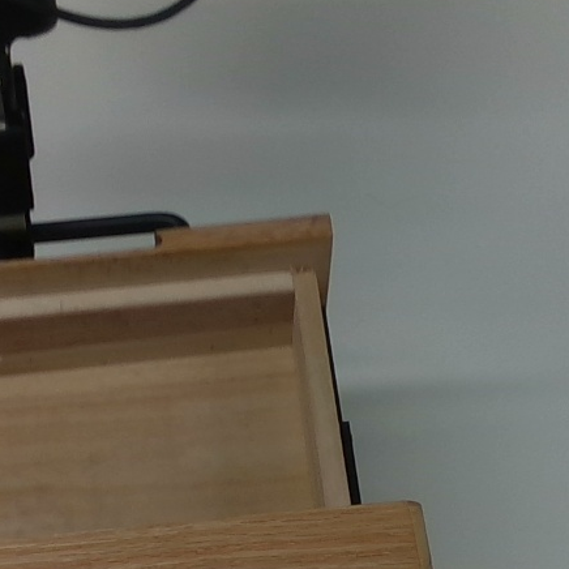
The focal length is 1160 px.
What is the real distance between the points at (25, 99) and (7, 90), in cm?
2.6
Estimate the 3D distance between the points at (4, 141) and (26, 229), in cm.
7.8
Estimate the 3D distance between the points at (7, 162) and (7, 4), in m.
0.075
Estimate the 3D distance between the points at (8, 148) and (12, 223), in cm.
5.7
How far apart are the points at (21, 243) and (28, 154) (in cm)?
4.9
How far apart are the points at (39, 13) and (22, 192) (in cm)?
8.8
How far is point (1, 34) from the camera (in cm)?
56.7
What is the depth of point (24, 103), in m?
0.601
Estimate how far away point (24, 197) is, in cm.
60.3
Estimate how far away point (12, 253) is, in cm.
63.7
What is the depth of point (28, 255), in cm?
64.5
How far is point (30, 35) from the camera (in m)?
0.577
